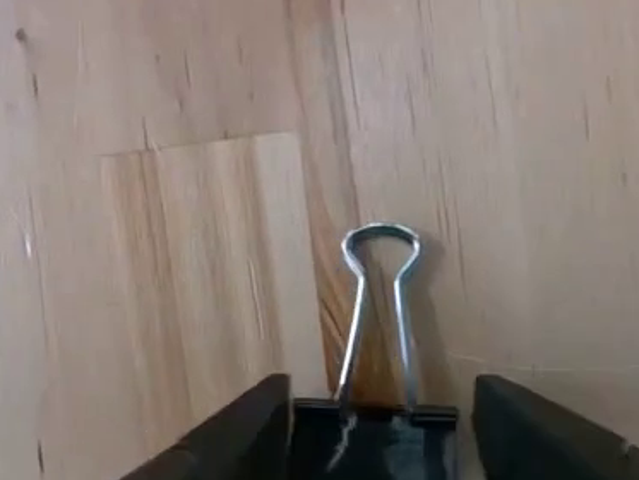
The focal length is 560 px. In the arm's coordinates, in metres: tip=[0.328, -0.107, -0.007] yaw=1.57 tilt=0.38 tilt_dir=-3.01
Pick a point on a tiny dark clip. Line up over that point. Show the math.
Tiny dark clip: at (370, 453)
Where the gripper would land: (393, 400)
Offset right in the image ≈ -0.005 m
Offset up in the image ≈ -0.010 m
Image right, in the arm's axes = (cos(yaw), sin(yaw)) = (cos(1.57), sin(1.57)) = (0.001, 1.000)
Image up, in the arm's axes = (-sin(yaw), cos(yaw)) = (-1.000, 0.001)
Move = offset right × image right + offset up × image up = -0.005 × (0.001, 1.000) + (-0.010) × (-1.000, 0.001) = (0.010, -0.005) m
Goal = tip + move = (0.328, -0.107) + (0.010, -0.005) = (0.338, -0.112) m
Length of the move = √(0.010² + (-0.005)²) = 0.011 m
Already lined up (within 0.02 m)? 0.011 < 0.02, so yes
